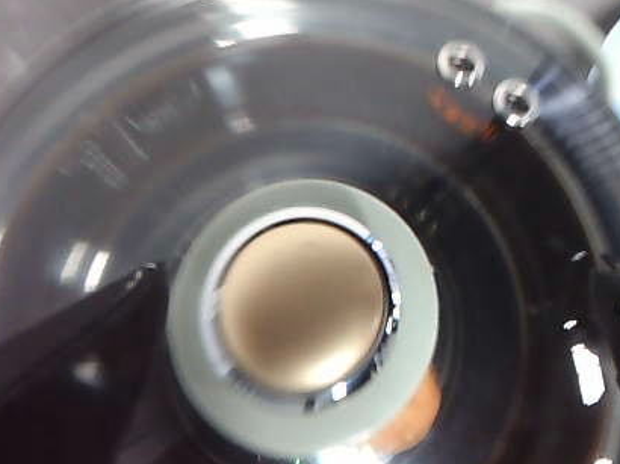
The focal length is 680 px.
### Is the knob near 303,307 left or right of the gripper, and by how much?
Left 0.7in

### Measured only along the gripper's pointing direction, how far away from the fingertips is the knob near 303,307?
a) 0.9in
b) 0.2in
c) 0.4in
a)

